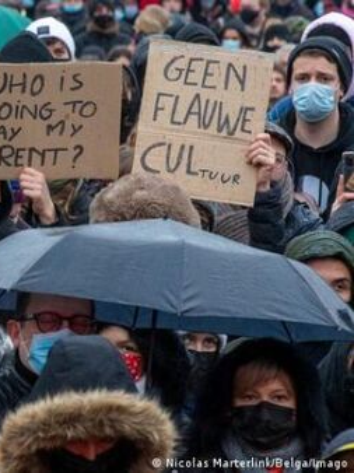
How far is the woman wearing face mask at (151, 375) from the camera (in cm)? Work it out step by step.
Edges: (105, 323), (179, 427)
Physical size ≈ 40.5 cm
Size in the image = √((179 - 105)² + (427 - 323)²) = 128 px
Focal length ≈ 5040 px
Depth = focal length × physical size / size in the image = 5040 × 40.5 / 128 = 1594.7 cm
